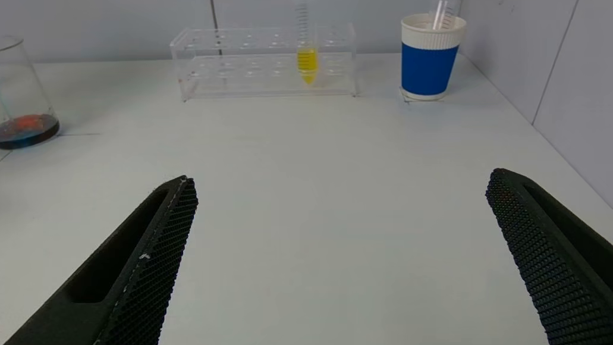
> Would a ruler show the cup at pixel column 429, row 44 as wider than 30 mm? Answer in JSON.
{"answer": true}
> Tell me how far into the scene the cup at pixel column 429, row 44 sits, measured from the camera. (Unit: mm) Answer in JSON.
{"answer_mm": 451}
